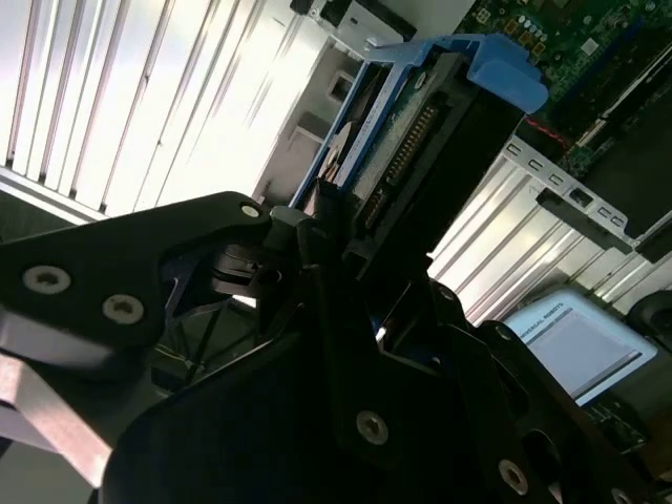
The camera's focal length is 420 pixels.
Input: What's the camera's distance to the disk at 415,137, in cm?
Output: That's 11.1 cm.
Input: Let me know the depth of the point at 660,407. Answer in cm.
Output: Its depth is about 186.4 cm.
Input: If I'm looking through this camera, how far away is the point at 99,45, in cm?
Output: 44.6 cm, roughly.
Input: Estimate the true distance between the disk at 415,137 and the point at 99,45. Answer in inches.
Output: I'd say 18.7 in.
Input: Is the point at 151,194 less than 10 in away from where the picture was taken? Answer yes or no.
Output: No.
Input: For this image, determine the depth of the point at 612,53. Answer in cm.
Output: It's about 40.0 cm away.
